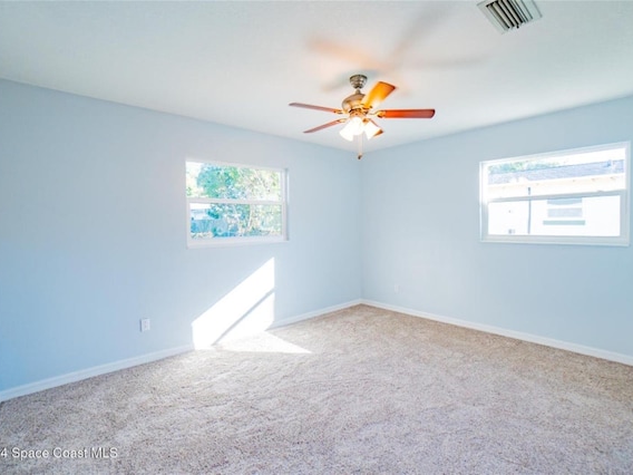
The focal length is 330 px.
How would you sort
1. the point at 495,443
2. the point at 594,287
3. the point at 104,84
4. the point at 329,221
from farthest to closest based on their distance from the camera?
the point at 329,221 → the point at 594,287 → the point at 104,84 → the point at 495,443

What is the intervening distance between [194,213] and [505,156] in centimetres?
355

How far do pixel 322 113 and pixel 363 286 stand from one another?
2.95m

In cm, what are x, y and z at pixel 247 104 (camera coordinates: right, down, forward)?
(-64, -125, 313)

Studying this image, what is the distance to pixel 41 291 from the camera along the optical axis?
2.72m

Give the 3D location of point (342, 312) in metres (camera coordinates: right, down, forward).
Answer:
(0.39, 1.10, 4.86)

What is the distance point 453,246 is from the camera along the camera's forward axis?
4245 mm

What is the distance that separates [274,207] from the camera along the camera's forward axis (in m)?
4.36

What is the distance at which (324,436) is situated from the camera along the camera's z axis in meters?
2.07

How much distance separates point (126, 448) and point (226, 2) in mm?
2563

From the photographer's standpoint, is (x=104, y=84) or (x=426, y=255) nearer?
(x=104, y=84)

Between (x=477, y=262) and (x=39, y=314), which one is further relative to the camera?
(x=477, y=262)

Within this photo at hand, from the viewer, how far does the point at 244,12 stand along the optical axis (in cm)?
178

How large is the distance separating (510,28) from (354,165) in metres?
3.40

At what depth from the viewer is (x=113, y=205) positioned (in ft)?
10.0

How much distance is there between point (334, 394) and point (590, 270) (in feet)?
9.08

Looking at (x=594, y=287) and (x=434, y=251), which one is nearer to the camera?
(x=594, y=287)

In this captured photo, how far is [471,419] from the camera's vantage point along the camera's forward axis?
7.21 ft

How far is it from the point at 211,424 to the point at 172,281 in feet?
5.33

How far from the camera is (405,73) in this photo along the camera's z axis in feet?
8.13

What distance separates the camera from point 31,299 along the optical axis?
2675mm

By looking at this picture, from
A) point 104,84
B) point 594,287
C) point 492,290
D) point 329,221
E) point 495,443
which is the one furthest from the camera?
point 329,221

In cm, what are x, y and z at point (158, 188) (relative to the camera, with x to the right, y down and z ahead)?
(-155, -48, 331)
